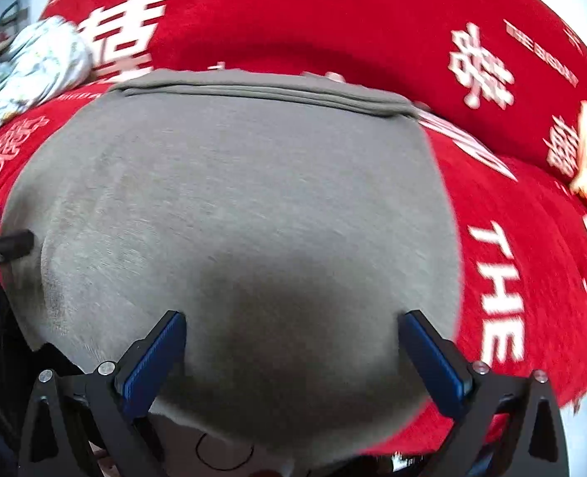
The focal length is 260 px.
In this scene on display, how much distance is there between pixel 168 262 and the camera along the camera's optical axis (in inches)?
4.55

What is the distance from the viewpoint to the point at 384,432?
0.273 ft

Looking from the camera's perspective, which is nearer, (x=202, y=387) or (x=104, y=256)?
(x=202, y=387)

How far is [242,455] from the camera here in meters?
0.075

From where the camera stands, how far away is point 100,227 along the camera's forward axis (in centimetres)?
12.2

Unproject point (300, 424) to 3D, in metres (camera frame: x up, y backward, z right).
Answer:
(-0.075, -0.083, 0.003)

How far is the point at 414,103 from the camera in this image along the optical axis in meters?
0.432

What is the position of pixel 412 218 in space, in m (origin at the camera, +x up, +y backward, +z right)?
(0.012, -0.143, 0.072)

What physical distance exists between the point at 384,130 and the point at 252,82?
0.152m

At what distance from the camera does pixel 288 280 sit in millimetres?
117

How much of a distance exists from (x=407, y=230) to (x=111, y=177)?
20.1cm

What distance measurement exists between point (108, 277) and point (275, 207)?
99 millimetres

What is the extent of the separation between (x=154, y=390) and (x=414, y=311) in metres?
0.110

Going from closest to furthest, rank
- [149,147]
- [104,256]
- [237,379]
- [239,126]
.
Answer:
[237,379] < [104,256] < [149,147] < [239,126]

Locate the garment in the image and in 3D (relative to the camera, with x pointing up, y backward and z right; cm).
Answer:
(237, 205), at (1.8, -13.9, -3.1)

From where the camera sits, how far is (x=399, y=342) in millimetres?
104

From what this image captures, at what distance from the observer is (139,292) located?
10.5 cm
